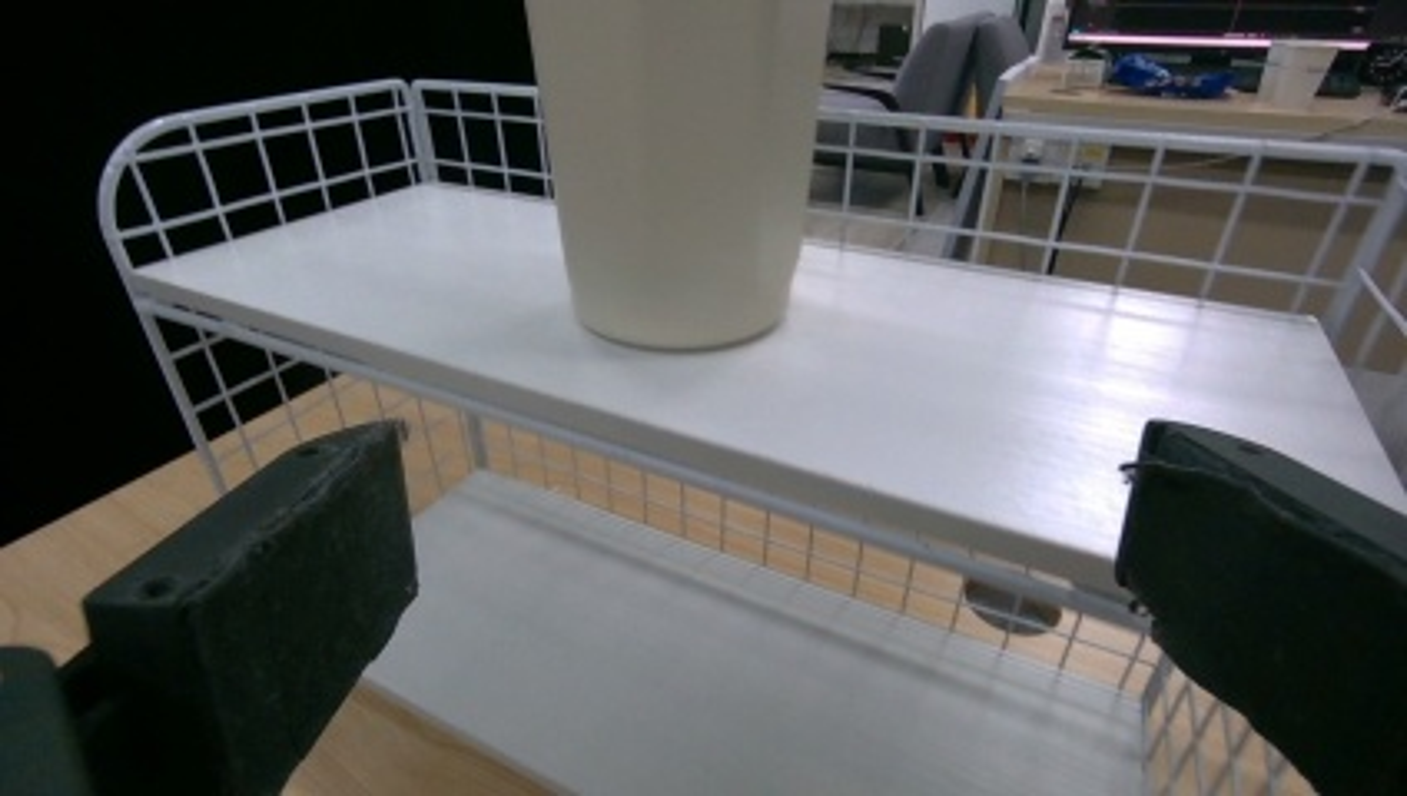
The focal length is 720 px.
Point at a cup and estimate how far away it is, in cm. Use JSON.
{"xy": [678, 170], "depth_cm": 19.1}
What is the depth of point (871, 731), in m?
0.304
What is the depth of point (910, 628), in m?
0.349
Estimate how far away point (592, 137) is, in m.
0.192
